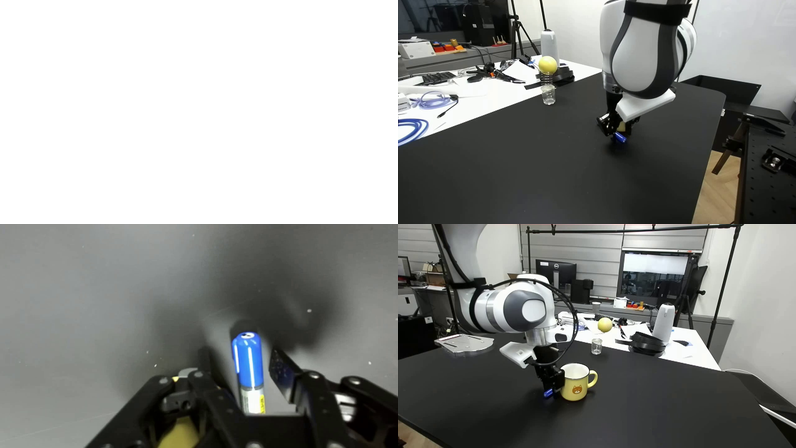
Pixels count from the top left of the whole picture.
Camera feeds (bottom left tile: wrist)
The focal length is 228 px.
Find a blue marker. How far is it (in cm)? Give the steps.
Pixel: (250, 361)
Opposite edges: (237, 374), (263, 372)
Apparent size = √((263 - 237)² + (374 - 372)²) = 26 px
Actual size ≈ 1.9 cm
Distance = focal length × actual size / apparent size = 228 × 1.9 / 26 = 16.7 cm
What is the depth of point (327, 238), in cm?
14.0
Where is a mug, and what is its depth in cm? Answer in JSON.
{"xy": [180, 436], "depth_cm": 11.6}
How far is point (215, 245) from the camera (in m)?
0.149
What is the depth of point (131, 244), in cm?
15.4
